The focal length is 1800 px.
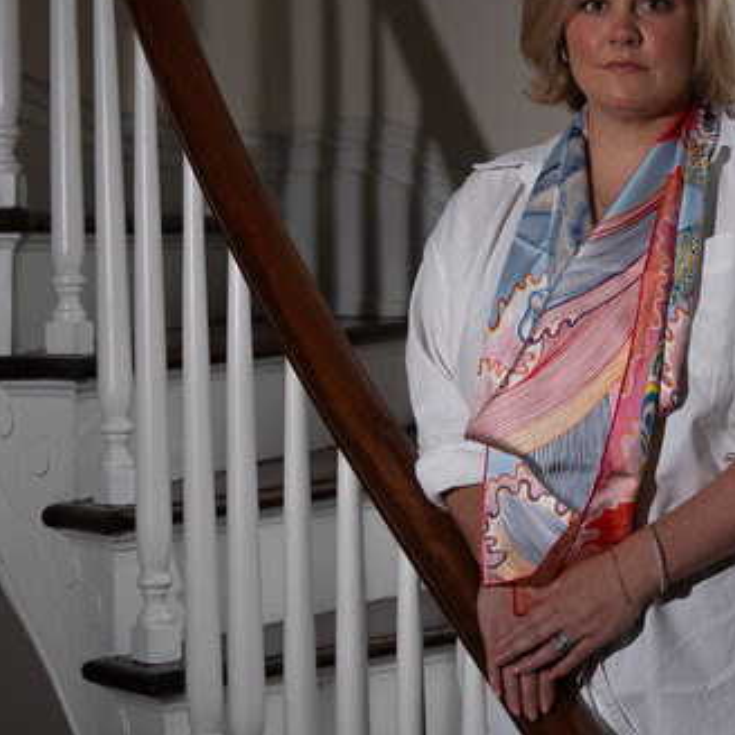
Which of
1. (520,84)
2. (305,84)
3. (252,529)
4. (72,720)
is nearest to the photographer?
(252,529)

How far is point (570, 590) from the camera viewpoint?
1.69 meters

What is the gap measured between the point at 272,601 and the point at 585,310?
952 millimetres

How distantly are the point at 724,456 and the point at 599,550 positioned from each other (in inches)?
6.5

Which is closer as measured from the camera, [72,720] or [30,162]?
[72,720]

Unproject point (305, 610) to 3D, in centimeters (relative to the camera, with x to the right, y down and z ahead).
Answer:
(-6, 26, 194)

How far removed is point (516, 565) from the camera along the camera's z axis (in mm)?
1735

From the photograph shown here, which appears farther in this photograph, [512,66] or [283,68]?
[283,68]

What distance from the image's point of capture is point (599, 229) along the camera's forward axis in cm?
180

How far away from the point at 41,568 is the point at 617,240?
3.29ft

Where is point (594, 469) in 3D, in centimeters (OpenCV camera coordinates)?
(22, 10, 173)

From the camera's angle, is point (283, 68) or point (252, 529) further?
point (283, 68)

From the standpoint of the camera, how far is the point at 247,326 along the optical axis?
1958mm

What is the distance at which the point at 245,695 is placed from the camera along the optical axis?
2.06 m

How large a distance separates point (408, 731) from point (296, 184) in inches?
86.7

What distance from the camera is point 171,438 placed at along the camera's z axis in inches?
103

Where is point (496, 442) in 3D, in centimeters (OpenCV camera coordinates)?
(13, 7, 177)

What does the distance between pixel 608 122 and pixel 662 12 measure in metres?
0.13

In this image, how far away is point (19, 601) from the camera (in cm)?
245

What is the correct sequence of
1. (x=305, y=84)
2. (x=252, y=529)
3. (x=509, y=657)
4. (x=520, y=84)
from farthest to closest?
(x=305, y=84), (x=520, y=84), (x=252, y=529), (x=509, y=657)

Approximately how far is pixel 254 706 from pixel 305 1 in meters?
2.18

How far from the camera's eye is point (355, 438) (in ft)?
5.93

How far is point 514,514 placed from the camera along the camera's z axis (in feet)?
5.73
